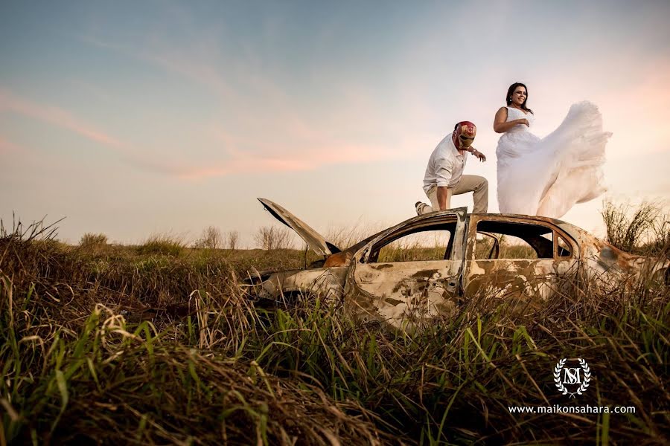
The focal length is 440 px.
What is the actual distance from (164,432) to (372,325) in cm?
237

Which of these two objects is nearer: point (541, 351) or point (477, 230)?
point (541, 351)

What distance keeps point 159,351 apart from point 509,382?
58.5 inches

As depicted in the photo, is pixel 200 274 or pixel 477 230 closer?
pixel 477 230

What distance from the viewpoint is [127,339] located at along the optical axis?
1.74 meters

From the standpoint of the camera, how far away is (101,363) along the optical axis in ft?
5.26

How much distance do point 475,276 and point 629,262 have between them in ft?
4.79

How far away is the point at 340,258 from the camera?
4.41 meters

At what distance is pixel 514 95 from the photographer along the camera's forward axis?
7.04 metres

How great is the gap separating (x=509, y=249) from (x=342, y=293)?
28.7ft

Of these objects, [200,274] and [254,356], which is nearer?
[254,356]

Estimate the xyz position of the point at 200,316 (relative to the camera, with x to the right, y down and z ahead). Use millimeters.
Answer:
(-788, 548, 2580)

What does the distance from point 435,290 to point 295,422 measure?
2775 mm

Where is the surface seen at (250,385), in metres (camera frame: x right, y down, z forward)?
(-0.32, 0.62, 1.67)

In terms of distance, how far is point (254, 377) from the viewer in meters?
1.74

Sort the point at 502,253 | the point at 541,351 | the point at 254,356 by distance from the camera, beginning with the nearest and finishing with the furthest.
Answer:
the point at 541,351
the point at 254,356
the point at 502,253

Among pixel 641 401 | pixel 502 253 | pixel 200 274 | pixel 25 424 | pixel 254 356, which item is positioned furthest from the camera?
pixel 502 253

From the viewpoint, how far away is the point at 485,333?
2486 millimetres

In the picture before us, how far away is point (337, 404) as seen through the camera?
188 centimetres

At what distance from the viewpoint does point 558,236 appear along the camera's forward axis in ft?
14.3

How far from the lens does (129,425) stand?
56.2 inches

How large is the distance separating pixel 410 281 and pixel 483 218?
1.01 m

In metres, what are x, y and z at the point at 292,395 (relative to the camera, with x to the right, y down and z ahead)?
(-0.18, 0.71, 1.82)
